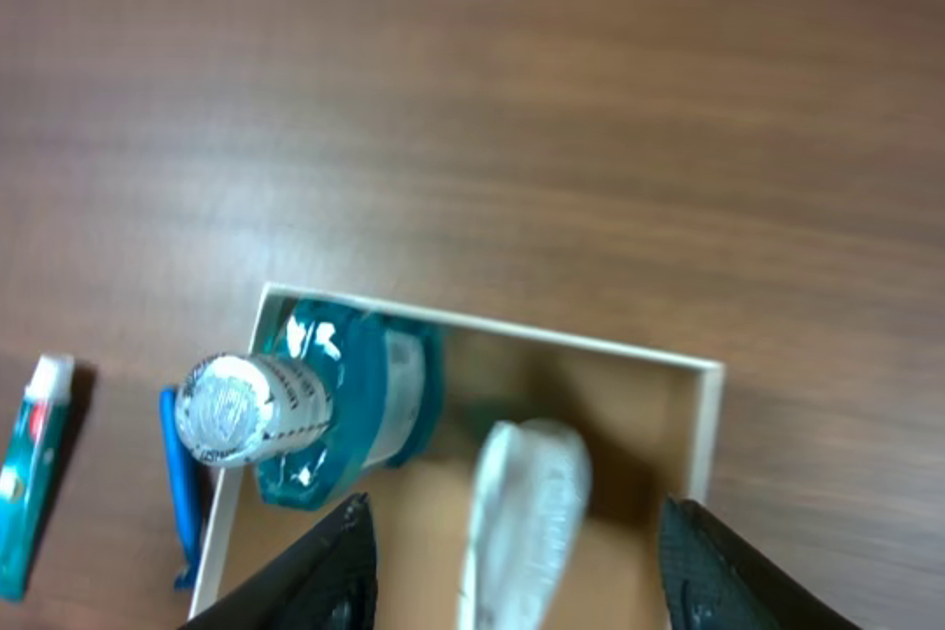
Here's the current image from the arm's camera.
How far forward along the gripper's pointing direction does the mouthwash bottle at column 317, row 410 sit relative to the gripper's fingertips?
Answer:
roughly 8 cm
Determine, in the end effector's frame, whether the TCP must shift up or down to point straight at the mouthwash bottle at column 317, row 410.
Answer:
down
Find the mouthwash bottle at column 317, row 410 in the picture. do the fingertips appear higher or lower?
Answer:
lower
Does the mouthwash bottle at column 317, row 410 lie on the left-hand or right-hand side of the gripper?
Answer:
left
